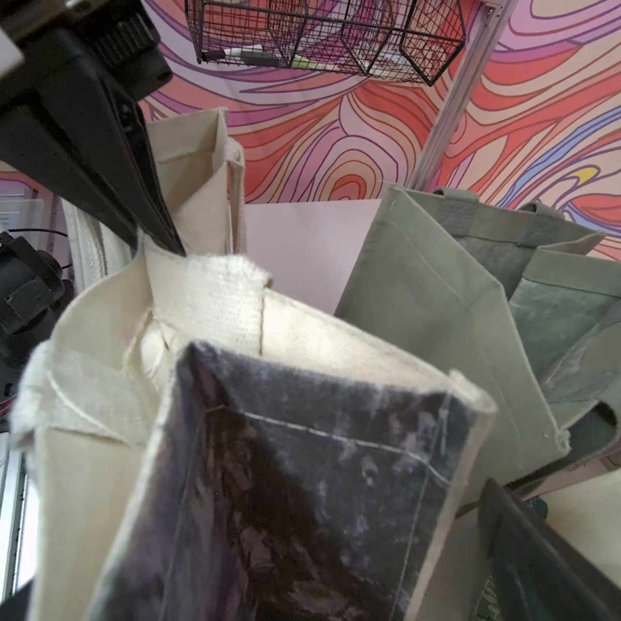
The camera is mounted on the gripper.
Prompt: How far would the fingers have to move in a straight line to touch the grey-green bag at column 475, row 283? Answer in a sentence.
Response: Distance is 7.5 in.

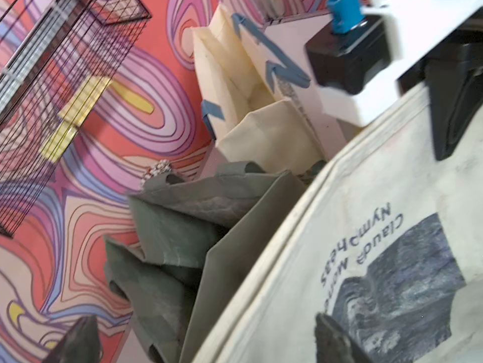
Prompt: How far would the fingers have to move in a straight line to touch the canvas bag at column 435, row 253? Answer in a sentence.
Response: Distance is 9.4 in.

